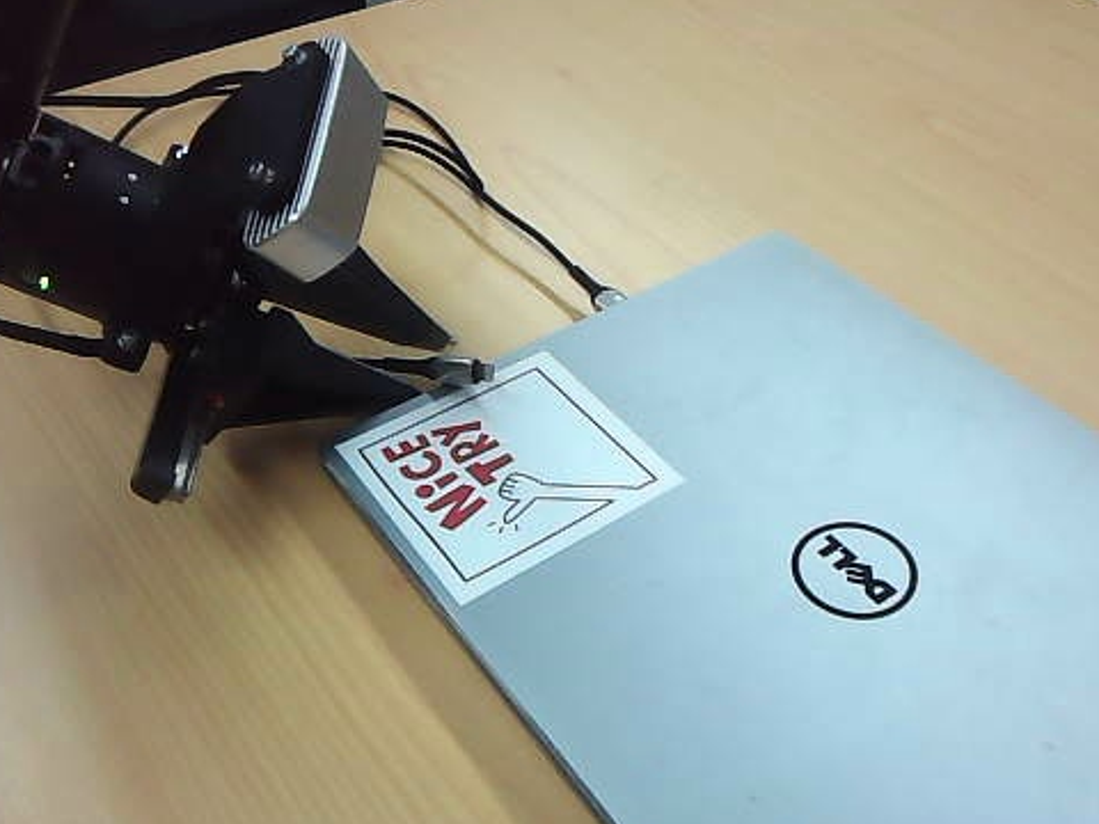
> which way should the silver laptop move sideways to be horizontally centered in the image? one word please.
left
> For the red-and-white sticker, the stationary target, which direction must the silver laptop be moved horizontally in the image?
left
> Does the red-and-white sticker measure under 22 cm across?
Yes.
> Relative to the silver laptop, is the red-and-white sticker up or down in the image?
up
